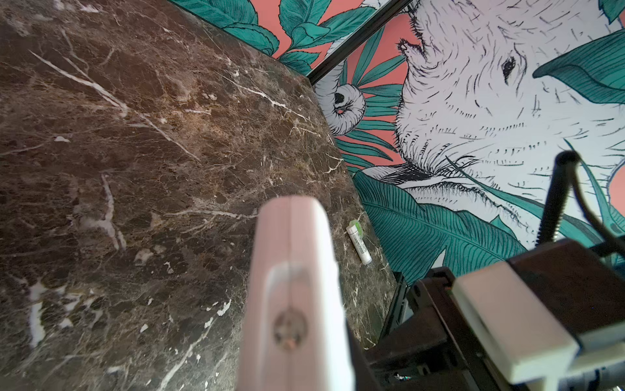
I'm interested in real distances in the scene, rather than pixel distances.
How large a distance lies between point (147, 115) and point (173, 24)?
0.632ft

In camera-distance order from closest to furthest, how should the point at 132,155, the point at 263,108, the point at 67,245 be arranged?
the point at 67,245 < the point at 132,155 < the point at 263,108

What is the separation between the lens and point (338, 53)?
757 mm

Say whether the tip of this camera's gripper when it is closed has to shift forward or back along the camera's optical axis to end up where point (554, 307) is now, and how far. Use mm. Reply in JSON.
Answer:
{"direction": "back", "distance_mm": 19}

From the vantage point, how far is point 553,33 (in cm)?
50.7

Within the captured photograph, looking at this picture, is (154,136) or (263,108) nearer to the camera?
(154,136)

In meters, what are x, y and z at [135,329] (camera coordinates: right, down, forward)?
(-0.148, 0.115, 0.190)

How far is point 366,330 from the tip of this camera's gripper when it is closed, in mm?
453

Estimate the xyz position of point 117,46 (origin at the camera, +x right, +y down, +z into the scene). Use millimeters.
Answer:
(-235, -165, 272)

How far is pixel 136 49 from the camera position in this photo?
29.1cm

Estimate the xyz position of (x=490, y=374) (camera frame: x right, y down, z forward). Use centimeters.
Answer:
(8.0, 7.5, 9.5)

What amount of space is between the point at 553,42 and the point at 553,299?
74.3 cm

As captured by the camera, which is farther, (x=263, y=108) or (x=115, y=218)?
(x=263, y=108)

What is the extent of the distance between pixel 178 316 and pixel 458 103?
766mm

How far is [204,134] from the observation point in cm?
32.7

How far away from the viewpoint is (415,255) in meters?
0.721

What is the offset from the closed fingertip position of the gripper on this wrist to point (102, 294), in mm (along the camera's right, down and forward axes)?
(-169, 32, 88)

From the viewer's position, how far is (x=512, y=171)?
573mm

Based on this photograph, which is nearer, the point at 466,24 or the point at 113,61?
the point at 113,61

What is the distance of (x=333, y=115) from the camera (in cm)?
81.5

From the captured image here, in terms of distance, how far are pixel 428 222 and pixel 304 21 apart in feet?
2.165

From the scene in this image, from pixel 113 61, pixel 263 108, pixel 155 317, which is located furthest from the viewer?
pixel 263 108

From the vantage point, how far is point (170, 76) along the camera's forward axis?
0.318m

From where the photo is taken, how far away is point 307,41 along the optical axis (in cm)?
66.5

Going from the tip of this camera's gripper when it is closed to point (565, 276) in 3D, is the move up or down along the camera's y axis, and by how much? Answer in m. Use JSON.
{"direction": "up", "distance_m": 0.022}

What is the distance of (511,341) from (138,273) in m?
0.264

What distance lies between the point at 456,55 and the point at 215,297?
0.782 metres
